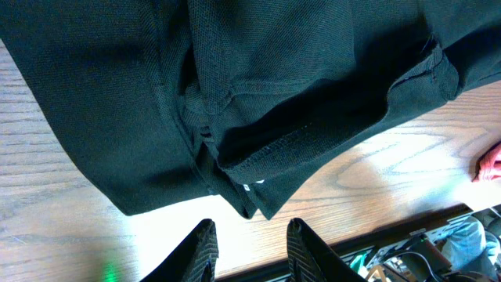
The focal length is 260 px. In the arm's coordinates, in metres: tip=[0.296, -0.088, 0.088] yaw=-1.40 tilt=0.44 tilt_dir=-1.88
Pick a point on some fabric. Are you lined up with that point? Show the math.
Fabric: pixel (206, 96)
Spot straight below the gripper: (202, 125)
Error right in the picture ~ 0.004 m
Error up in the picture ~ 0.021 m
Picture right, in the arm's axes = (cos(yaw), sin(yaw)) = (cos(-1.40), sin(-1.40)) = (0.170, -0.985)
Picture up, in the arm's axes = (-sin(yaw), cos(yaw)) = (0.985, 0.170)
Move = error right * picture right + error up * picture up = 0.004 * (0.170, -0.985) + 0.021 * (0.985, 0.170) = (0.021, 0.000) m
Target = tip + move = (0.296, -0.088) + (0.021, 0.000) = (0.317, -0.088) m
Distance to move = sqrt(0.021**2 + 0.000**2) = 0.021 m
Lined up (within 0.02 m)? 0.021 >= 0.02, so no
